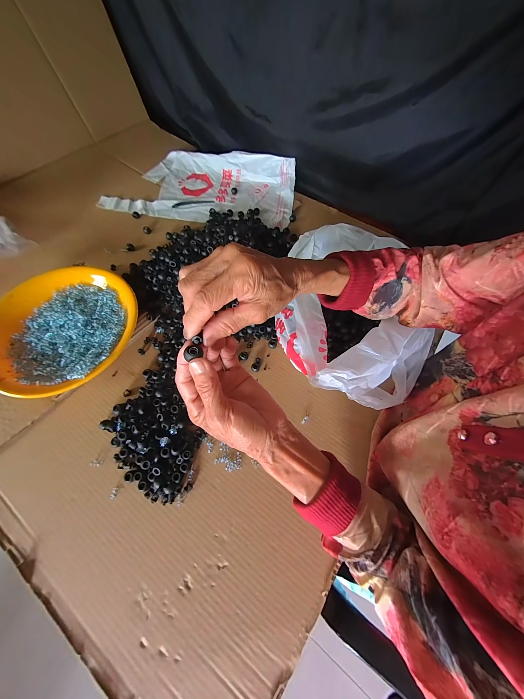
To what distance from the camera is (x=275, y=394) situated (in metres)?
0.39

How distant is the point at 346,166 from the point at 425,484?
62.3 cm

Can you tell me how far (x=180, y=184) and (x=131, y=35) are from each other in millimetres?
379

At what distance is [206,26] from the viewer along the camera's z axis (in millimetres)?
502

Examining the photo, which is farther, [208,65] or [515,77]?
[208,65]

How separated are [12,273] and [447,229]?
888mm

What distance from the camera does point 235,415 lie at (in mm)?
198

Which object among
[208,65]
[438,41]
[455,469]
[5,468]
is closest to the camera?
[455,469]

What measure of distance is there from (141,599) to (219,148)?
989 mm

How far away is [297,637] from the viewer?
0.27m

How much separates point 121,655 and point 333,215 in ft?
2.72

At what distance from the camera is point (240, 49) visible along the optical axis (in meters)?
0.50

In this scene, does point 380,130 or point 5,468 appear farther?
point 380,130

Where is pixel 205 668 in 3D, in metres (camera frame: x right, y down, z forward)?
(-0.061, 0.344, 0.254)

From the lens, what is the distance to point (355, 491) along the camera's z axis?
24.7 cm

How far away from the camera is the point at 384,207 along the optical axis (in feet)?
1.77

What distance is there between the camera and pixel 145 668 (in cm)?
25.5

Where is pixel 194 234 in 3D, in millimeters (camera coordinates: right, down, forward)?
(-147, -253, 519)

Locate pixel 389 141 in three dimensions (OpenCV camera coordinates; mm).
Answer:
(251, -408, 463)

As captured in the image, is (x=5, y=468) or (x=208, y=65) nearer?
(x=5, y=468)

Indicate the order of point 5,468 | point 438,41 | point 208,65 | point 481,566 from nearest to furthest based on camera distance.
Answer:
point 481,566
point 5,468
point 438,41
point 208,65

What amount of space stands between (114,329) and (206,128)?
66.7 cm

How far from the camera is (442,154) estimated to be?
0.44 m
